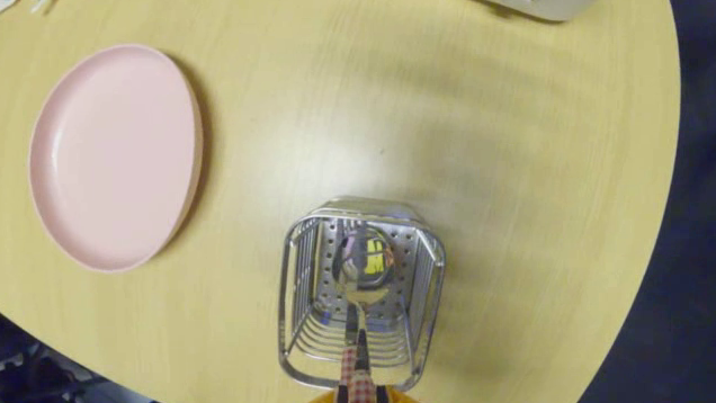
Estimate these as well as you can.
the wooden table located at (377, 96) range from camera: 0.252 m
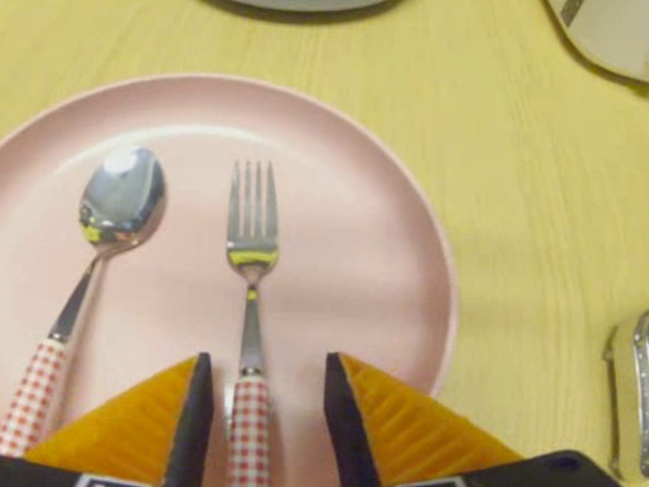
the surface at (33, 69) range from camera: 0.227 m
